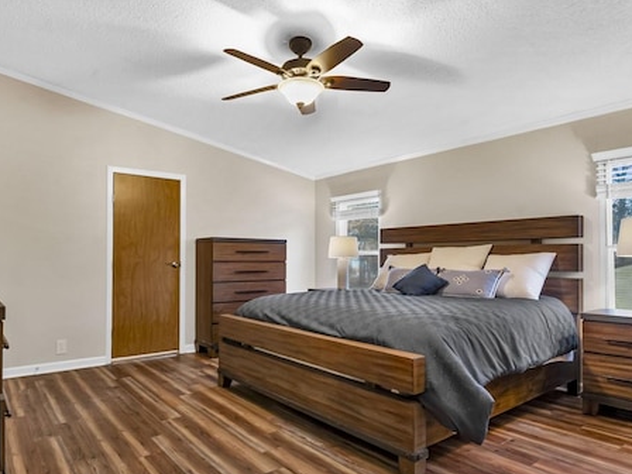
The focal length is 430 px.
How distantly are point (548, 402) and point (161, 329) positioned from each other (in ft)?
11.6

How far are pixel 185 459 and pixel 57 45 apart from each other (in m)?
3.01

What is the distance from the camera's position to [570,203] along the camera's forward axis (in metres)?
3.70

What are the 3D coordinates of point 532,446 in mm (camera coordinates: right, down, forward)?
(1172, 1150, 2457)

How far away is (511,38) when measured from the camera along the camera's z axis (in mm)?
2726

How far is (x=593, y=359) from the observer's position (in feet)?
9.72

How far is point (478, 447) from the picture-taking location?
2410 mm

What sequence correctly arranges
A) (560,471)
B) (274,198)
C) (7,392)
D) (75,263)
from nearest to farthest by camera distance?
(560,471), (7,392), (75,263), (274,198)

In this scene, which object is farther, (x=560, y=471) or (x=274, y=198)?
(x=274, y=198)

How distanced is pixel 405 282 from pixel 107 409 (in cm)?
246

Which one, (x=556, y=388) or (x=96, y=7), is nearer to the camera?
(x=96, y=7)

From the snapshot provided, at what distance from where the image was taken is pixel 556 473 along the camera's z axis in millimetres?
2148

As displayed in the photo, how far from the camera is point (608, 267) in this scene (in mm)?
3534

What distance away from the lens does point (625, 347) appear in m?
2.85

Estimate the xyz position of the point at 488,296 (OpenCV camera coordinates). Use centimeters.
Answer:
(128, 45, 337)

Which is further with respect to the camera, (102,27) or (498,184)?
(498,184)

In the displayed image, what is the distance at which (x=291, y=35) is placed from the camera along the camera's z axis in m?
2.84

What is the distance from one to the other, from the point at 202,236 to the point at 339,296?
2112mm

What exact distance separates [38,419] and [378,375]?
2.18 metres

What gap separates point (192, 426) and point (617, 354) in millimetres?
2675

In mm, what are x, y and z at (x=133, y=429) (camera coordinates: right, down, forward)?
(-1103, 1159, 2488)

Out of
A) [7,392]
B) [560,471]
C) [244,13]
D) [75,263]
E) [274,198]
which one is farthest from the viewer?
[274,198]

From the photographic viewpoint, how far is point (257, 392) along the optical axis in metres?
3.25
